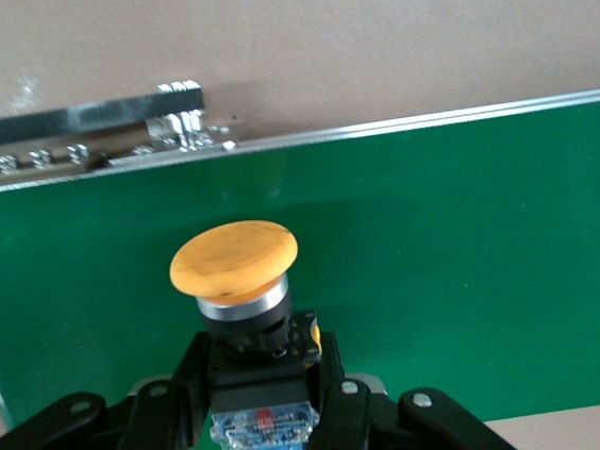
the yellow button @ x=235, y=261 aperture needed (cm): 4.2
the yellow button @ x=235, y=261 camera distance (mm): 130
